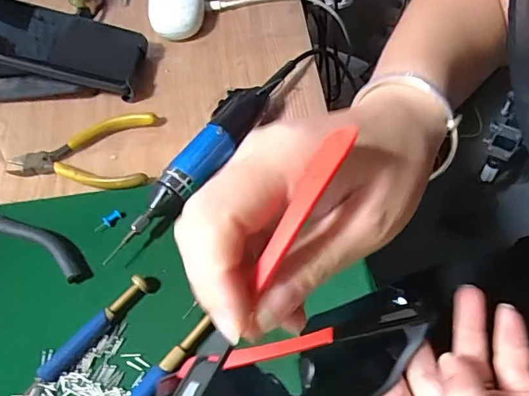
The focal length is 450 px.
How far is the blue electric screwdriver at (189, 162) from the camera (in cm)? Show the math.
Opposite edges: (298, 61), (102, 264)
Physical span across the view: about 22.8 cm
Span in pixels = sqrt((298 - 102)^2 + (264 - 61)^2) = 282 px
Distance = focal length * physical span / span in pixels = 450 * 22.8 / 282 = 36.4 cm
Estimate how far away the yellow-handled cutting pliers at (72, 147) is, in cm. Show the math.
Opposite edges: (7, 171), (161, 119)
Physical span across the view: about 14.2 cm
Span in pixels = sqrt((161 - 7)^2 + (171 - 119)^2) = 163 px
Distance = focal length * physical span / span in pixels = 450 * 14.2 / 163 = 39.2 cm
